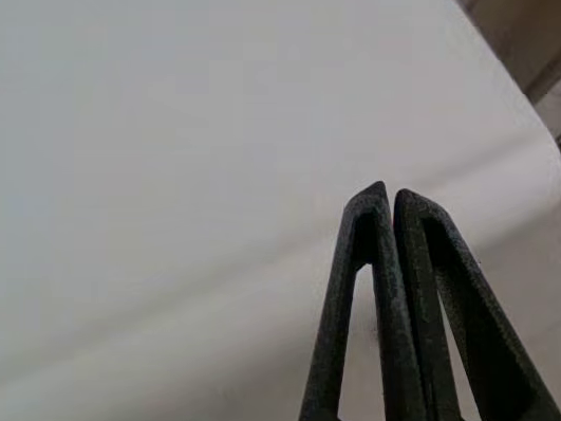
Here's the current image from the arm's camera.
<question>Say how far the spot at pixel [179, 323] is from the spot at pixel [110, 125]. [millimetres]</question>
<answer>Roughly 90 millimetres</answer>
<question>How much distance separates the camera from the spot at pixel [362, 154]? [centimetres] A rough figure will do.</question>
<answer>Roughly 31 centimetres</answer>
